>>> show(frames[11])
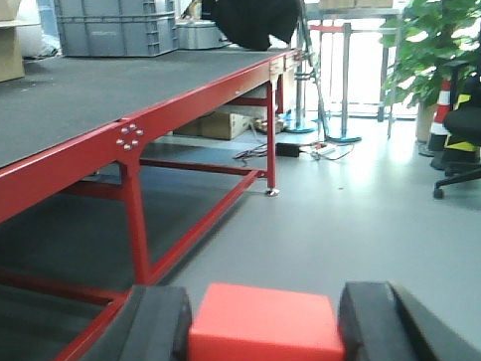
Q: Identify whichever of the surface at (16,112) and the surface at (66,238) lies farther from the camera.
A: the surface at (66,238)
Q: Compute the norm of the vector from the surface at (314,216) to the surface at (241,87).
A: 2.5 feet
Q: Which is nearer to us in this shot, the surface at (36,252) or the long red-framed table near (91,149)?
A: the long red-framed table near (91,149)
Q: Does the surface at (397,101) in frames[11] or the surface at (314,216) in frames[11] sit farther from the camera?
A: the surface at (397,101) in frames[11]
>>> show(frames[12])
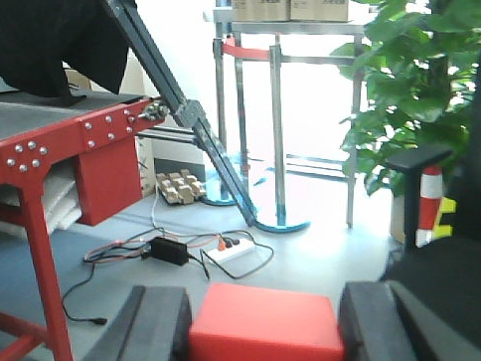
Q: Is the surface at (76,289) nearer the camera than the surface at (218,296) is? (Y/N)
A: N
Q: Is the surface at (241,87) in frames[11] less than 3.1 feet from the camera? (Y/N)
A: N
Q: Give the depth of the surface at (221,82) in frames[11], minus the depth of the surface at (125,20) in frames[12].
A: 1.8 feet
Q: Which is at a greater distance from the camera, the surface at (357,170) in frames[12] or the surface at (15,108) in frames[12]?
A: the surface at (357,170) in frames[12]
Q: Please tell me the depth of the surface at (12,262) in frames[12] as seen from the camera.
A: 7.2 feet
